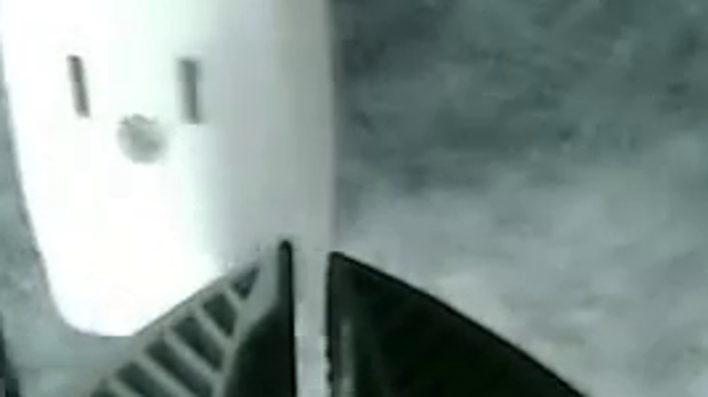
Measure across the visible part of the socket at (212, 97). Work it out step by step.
True size ≈ 3.9 cm
Opposite edges: (8, 106), (334, 92)
Size in pixels = √((334 - 8)² + (106 - 92)²) = 326 px
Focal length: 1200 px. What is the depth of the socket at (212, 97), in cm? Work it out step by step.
Distance = focal length × true size / size in pixels = 1200 × 3.9 / 326 = 14.4 cm
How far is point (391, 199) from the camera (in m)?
0.16
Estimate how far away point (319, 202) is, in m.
0.15
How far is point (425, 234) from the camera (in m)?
0.16
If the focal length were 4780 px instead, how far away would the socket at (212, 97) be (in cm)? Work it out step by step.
Distance = focal length × true size / size in pixels = 4780 × 3.9 / 326 = 57.2 cm
